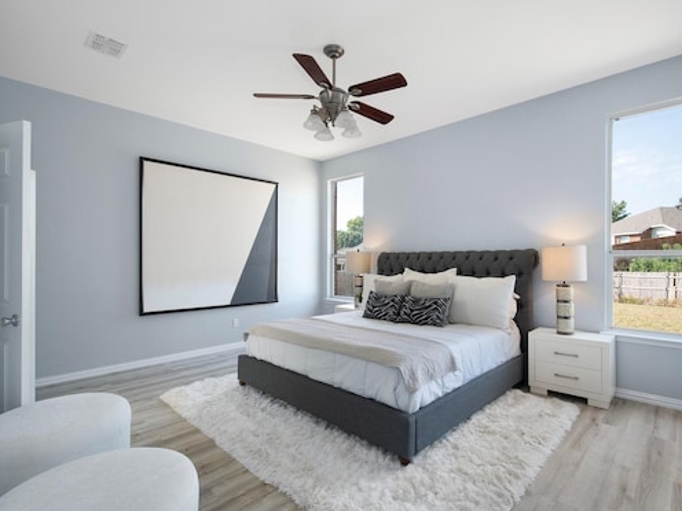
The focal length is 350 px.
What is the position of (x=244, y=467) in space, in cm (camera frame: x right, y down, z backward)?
(-57, 127, -215)

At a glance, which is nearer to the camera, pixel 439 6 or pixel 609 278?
pixel 439 6

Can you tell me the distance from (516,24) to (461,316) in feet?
7.73

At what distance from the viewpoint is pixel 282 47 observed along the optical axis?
280cm

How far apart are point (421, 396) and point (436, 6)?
250 centimetres

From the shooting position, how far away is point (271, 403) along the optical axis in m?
2.96

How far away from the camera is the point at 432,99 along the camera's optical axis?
141 inches

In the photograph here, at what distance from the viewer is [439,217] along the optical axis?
171 inches

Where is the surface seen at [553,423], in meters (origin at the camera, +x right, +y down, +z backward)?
(1.56, 1.24, -2.46)

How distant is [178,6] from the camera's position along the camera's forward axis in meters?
2.43

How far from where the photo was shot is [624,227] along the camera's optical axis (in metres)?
3.03

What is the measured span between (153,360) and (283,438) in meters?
2.53

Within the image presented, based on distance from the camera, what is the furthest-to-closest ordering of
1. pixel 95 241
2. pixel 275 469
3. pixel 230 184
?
pixel 230 184
pixel 95 241
pixel 275 469

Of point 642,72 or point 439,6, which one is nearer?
point 439,6

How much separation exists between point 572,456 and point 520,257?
190 cm

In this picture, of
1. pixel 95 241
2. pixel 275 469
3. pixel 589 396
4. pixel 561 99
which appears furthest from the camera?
pixel 95 241

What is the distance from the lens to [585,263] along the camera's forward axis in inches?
114

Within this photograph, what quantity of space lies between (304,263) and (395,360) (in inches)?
150

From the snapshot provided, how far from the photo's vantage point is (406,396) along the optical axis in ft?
6.79

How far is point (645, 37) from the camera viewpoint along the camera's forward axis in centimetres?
248

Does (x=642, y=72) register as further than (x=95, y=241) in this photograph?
No

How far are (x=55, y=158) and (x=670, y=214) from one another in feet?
18.7

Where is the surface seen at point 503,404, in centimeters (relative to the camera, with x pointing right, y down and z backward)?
(136, 124, -282)
